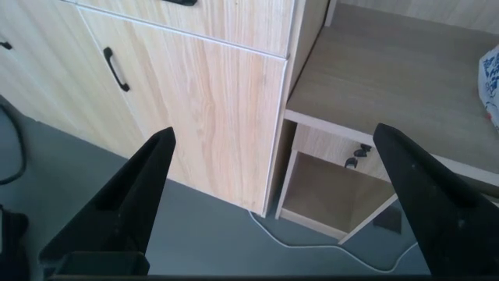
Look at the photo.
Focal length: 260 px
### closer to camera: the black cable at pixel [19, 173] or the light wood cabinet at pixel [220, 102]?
the light wood cabinet

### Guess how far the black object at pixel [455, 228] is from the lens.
8 cm

